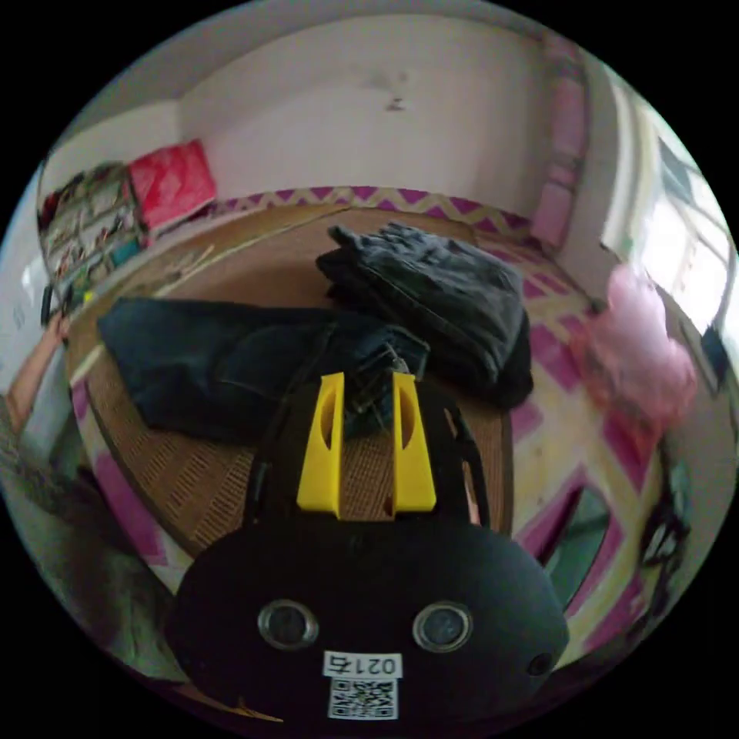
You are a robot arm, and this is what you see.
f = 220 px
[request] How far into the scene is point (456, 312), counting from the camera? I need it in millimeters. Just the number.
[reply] 295
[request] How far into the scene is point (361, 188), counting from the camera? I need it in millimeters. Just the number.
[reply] 1330
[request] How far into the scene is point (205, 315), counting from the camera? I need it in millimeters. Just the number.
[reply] 410
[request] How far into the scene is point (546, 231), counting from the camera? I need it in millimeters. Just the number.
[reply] 920
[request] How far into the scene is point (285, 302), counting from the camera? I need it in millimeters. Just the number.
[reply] 469
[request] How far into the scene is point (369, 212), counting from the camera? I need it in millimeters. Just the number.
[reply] 1217
